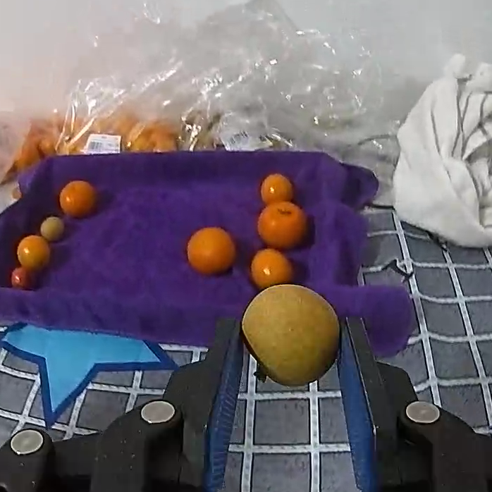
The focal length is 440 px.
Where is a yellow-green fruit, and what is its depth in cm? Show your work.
Position in the image: (290, 326)
Endpoints: (262, 290), (323, 374)
Size in pixels = √((323 - 262)² + (374 - 290)²) = 104 px
Real size ≈ 2.8 cm
Depth = focal length × real size / size in pixels = 440 × 2.8 / 104 = 11.8 cm
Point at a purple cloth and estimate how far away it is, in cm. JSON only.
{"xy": [118, 273], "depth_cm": 36.4}
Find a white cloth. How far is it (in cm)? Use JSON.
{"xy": [459, 180], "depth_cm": 35.4}
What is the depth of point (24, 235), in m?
0.39
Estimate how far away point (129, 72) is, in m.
0.50
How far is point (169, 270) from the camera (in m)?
0.37
